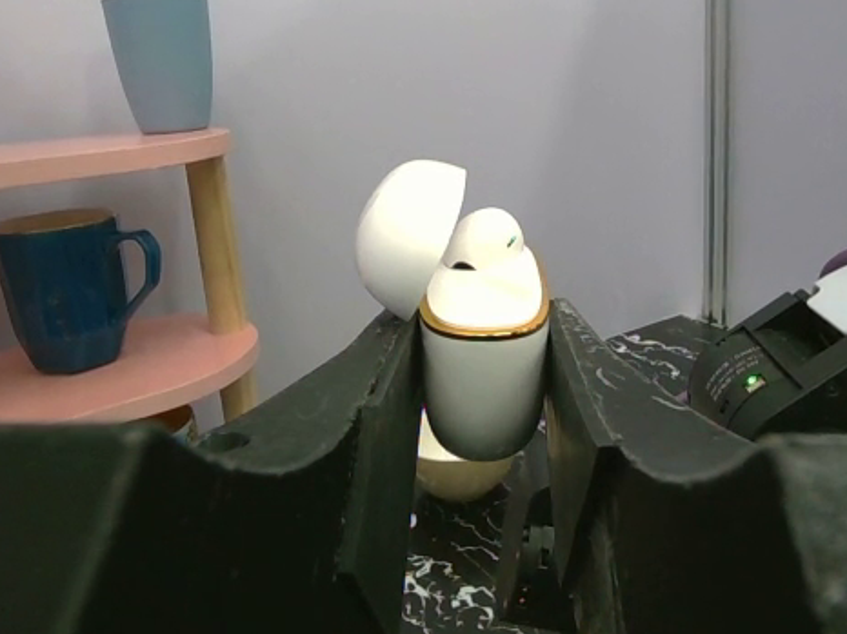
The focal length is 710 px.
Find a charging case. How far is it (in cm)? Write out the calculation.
Position in the image: (484, 380)
Edges: (402, 166), (528, 437)
Apparent size = sqrt((528 - 402)^2 + (437 - 166)^2) = 299 px
Physical size ≈ 5.1 cm
Distance from the camera = focal length * physical size / apparent size = 710 * 5.1 / 299 = 12.1 cm
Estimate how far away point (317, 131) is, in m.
0.744
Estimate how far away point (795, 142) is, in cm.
96.2
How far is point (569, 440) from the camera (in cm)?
8.9
